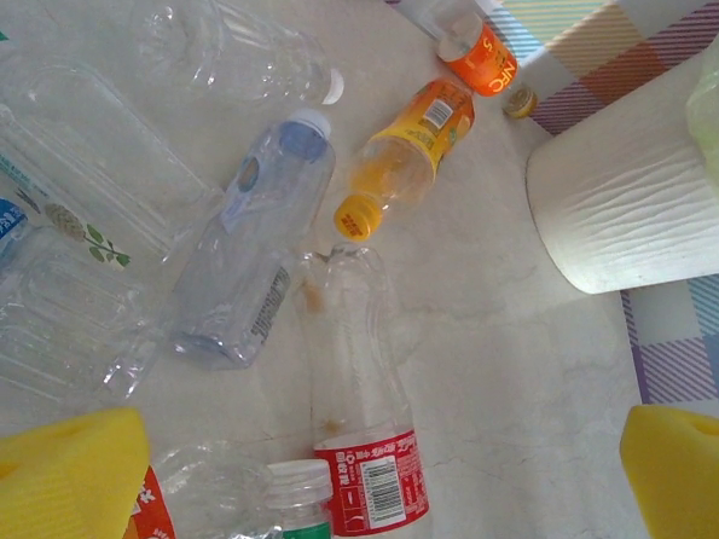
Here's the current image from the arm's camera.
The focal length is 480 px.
Question: Quick sanity check: is the yellow-capped bottle @ (x=395, y=167) closer than 8in to the end effector tips? Answer yes or no.
Answer: no

